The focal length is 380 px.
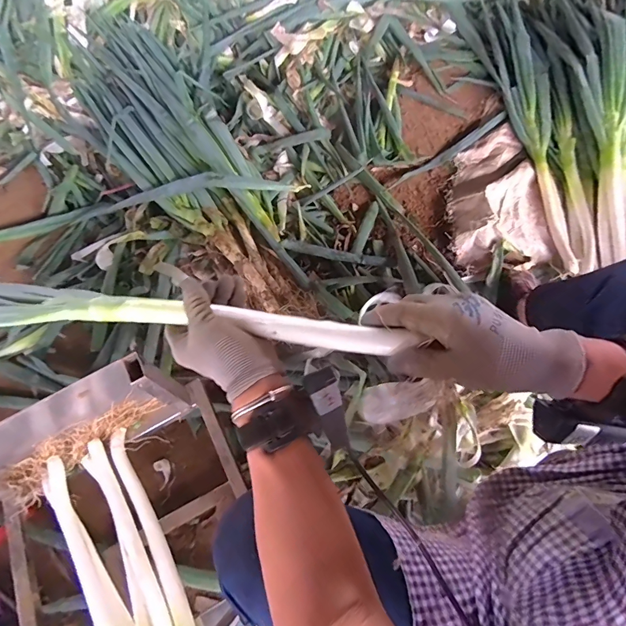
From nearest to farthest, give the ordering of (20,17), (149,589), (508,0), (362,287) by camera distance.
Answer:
1. (149,589)
2. (362,287)
3. (20,17)
4. (508,0)

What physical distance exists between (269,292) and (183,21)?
93.8 cm

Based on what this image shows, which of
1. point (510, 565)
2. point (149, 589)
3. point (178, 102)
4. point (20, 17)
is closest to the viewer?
point (510, 565)

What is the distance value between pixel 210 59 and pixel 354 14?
470 millimetres

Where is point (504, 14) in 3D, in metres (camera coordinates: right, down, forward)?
(0.627, -0.977, 1.240)

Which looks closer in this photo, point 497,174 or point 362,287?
point 362,287

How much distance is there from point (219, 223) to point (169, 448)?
0.516m

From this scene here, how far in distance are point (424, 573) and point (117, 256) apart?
0.949m

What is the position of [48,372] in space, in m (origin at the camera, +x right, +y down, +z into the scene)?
(-0.615, 0.137, 0.880)

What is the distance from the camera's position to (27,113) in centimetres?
111.9

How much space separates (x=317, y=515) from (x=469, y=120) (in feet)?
4.106

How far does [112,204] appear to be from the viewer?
1032mm

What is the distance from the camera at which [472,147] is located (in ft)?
3.613

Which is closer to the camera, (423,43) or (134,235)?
(134,235)

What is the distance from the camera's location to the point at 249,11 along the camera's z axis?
1.167 meters

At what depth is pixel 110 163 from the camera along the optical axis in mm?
1116

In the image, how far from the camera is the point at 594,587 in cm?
25.2

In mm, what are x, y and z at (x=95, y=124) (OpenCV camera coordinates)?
(-645, -559, 1126)

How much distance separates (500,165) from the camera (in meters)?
1.063

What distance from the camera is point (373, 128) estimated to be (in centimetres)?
109.3

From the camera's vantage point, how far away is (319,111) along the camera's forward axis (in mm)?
1156

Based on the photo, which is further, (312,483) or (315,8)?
(315,8)

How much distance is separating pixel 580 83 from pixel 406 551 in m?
1.239
